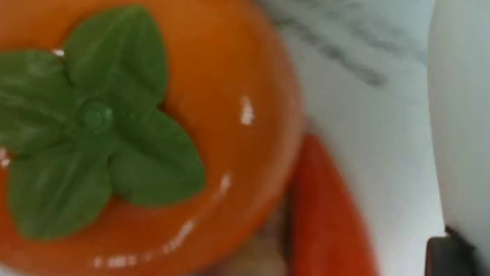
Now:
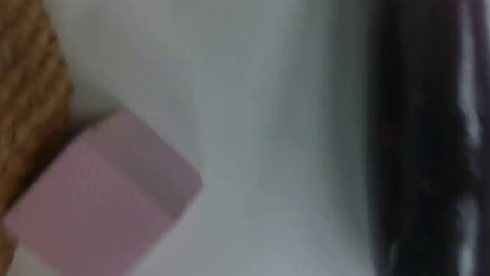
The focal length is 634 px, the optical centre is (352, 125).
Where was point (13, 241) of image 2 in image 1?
out of view
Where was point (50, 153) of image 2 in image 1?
out of view
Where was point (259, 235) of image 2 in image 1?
out of view
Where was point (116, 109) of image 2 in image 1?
out of view
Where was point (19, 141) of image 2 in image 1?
out of view
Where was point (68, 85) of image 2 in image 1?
out of view
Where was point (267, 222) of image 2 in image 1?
out of view
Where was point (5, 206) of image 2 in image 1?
out of view
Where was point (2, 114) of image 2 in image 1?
out of view
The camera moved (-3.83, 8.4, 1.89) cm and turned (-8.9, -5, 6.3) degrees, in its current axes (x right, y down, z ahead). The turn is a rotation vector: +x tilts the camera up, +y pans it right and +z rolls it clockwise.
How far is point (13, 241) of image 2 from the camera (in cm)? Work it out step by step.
Same point in image 1: out of view, so can't triangulate
Estimated depth ≈ 19.4 cm
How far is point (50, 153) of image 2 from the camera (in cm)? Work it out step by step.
Same point in image 1: out of view, so can't triangulate
Estimated depth ≈ 18.7 cm
